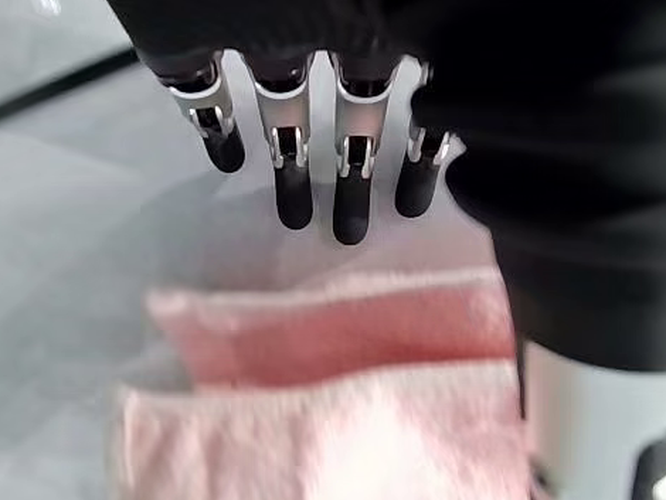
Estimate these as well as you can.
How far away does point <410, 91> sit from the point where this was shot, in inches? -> From the lens, point <410, 91> is about 7.4 in away.
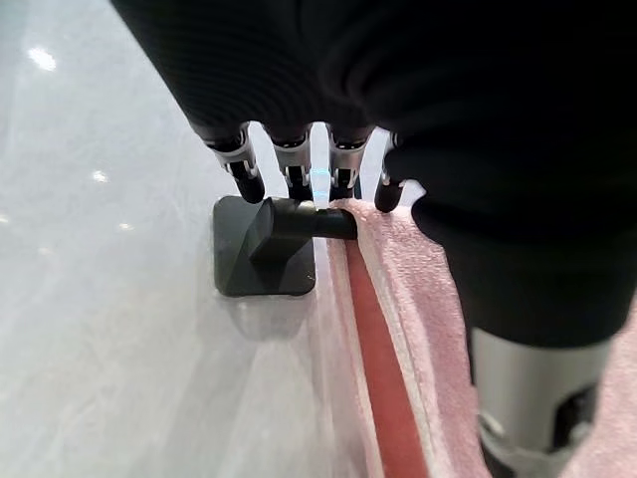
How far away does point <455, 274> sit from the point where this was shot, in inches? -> From the lens, point <455, 274> is about 2.7 in away.
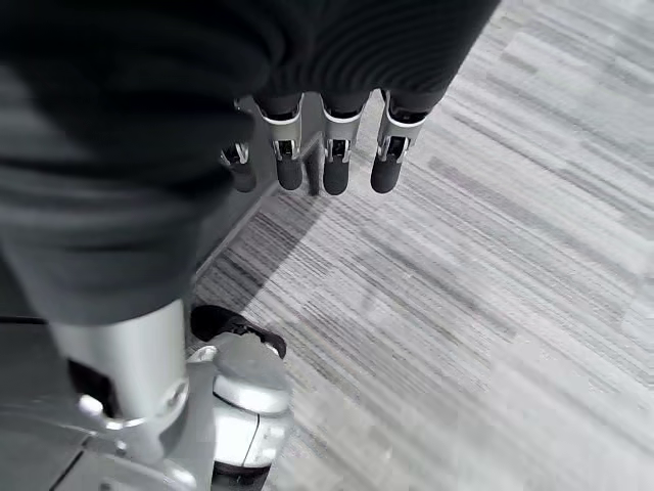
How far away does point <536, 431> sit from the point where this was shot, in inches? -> From the lens, point <536, 431> is about 20.6 in away.
